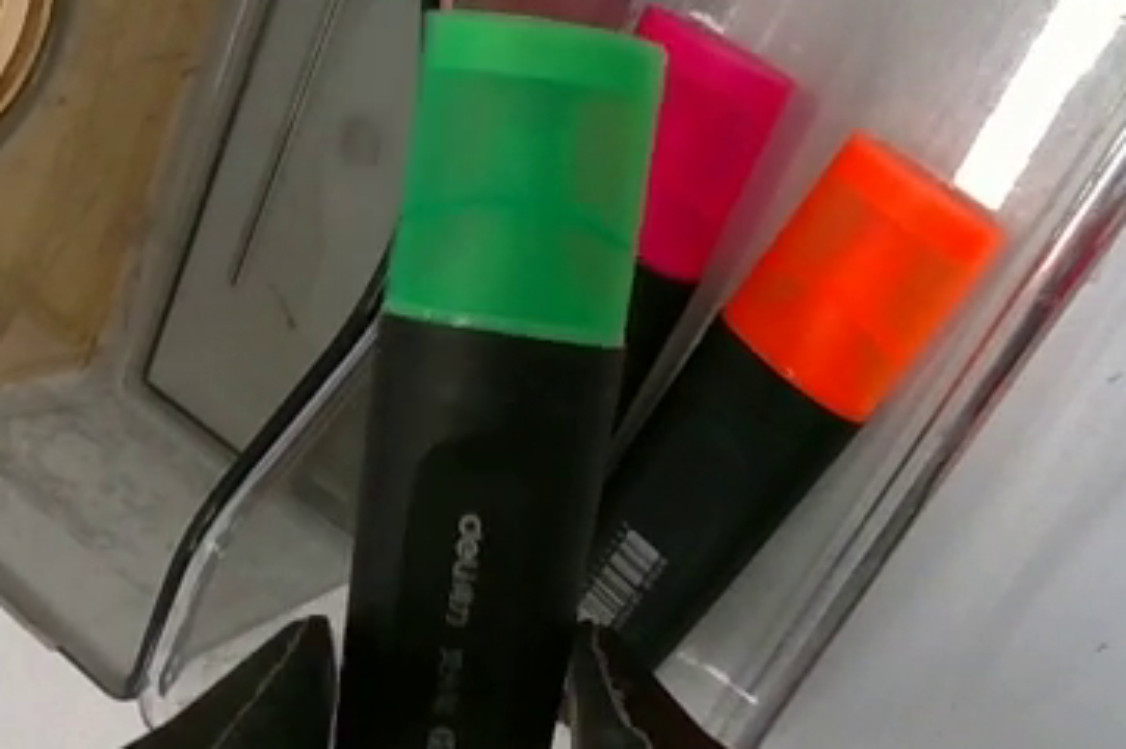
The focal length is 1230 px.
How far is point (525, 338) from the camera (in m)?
0.129
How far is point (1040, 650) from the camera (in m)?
0.186
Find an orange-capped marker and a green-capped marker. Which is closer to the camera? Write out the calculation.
Orange-capped marker: pixel (881, 254), depth ≈ 16.4 cm
Green-capped marker: pixel (534, 129), depth ≈ 12.4 cm
Depths: 12.4 < 16.4
Closer to the camera: green-capped marker
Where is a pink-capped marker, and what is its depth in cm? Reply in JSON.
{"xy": [728, 98], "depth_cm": 17.3}
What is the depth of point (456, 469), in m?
0.133
